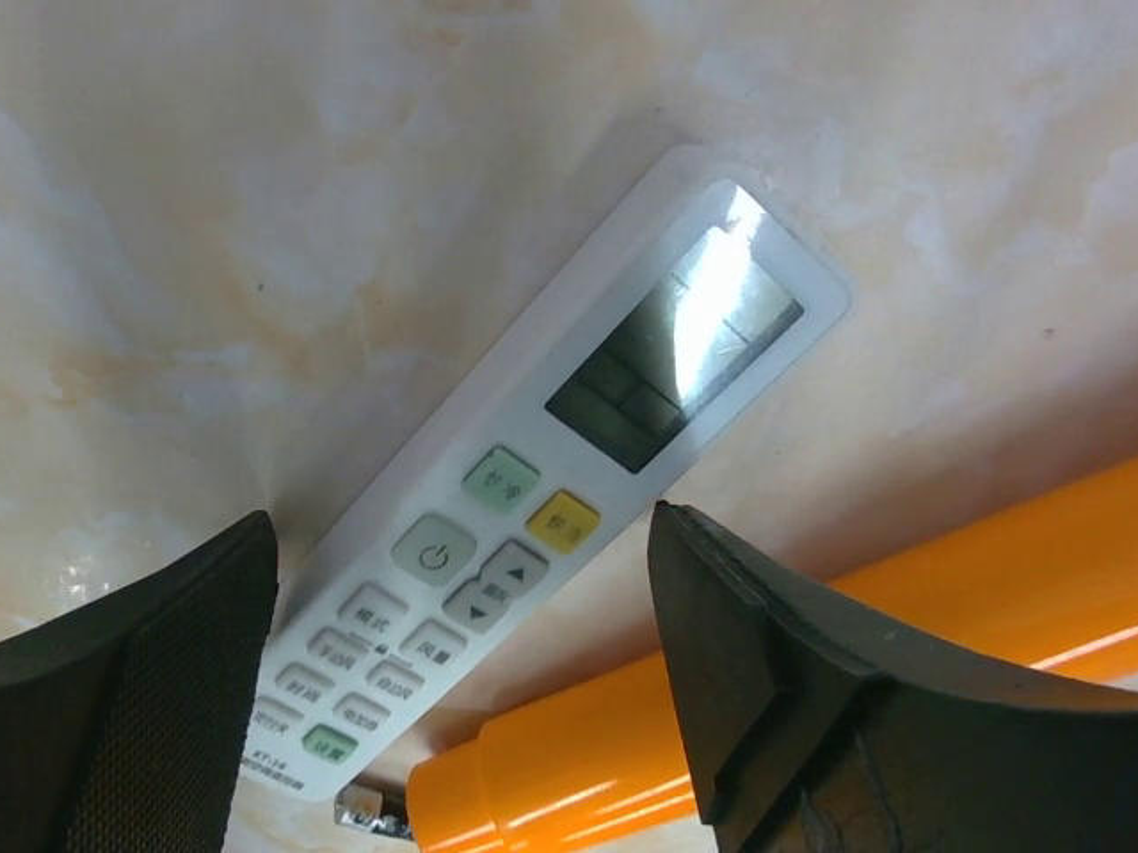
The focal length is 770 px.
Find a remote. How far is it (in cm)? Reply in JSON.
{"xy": [689, 302], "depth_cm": 11.5}
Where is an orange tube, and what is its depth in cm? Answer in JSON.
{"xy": [1065, 585], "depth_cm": 13.3}
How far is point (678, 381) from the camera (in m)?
0.12
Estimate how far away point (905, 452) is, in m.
0.15
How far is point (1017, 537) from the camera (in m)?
0.14
